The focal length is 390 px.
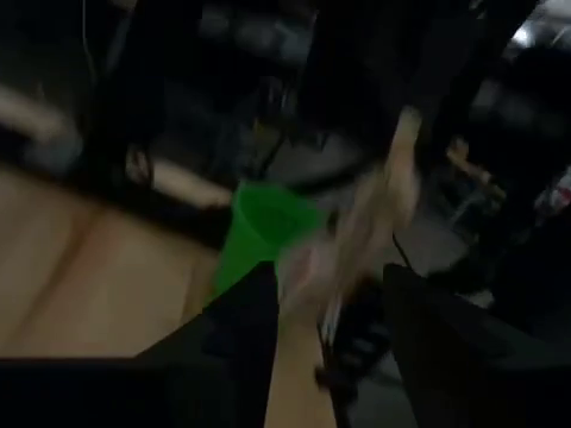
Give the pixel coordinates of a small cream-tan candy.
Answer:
(336,255)

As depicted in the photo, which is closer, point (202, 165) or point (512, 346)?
point (512, 346)

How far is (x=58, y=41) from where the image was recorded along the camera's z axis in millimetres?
3032

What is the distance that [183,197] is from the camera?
0.616 meters

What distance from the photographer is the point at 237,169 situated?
2743 millimetres

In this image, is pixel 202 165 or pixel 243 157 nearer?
pixel 202 165

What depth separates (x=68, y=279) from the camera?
1.333ft

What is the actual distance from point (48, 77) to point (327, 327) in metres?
2.822

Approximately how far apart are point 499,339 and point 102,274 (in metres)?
0.445

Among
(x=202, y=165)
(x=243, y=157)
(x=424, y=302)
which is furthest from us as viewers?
(x=243, y=157)

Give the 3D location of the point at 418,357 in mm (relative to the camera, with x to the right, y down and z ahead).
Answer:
(29, 31, 82)

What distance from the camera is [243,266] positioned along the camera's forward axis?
16.92 inches

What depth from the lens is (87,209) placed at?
508mm

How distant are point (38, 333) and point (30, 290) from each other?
1.99 inches

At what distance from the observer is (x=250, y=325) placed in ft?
0.235

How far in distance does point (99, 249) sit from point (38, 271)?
7.5 cm

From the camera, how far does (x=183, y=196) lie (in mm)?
624

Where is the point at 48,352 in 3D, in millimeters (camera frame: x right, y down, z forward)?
(-204, 119, 335)
